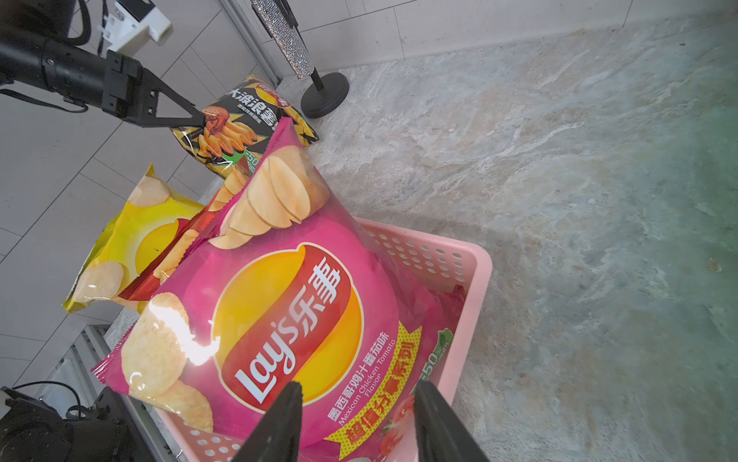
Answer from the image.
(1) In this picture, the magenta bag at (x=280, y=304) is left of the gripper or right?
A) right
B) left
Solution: B
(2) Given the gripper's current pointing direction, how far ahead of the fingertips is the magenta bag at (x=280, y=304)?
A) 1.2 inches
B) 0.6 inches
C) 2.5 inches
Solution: C
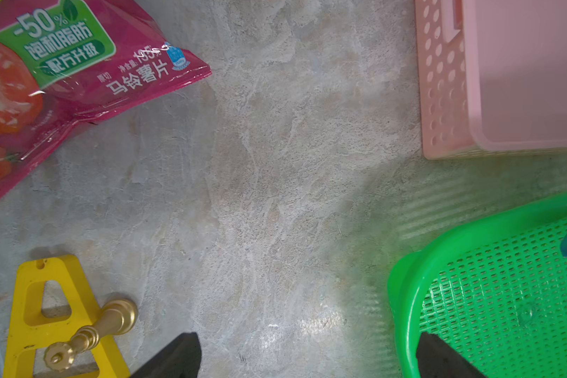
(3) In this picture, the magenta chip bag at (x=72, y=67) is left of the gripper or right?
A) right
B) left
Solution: B
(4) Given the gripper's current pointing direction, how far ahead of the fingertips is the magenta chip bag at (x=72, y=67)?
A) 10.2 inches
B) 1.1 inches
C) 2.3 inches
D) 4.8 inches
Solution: D
